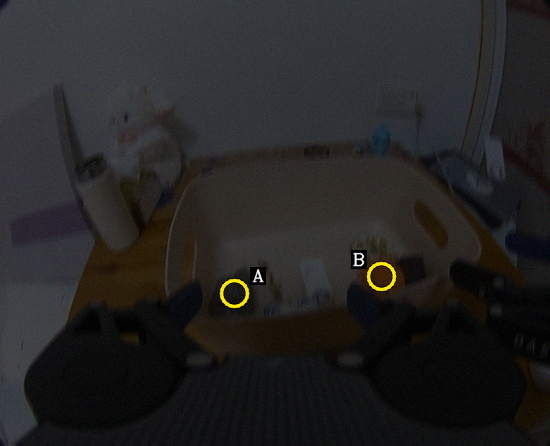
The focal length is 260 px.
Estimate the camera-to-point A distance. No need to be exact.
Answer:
28 cm.
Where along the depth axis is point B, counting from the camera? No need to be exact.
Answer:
27 cm.
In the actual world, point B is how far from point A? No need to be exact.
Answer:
17 cm.
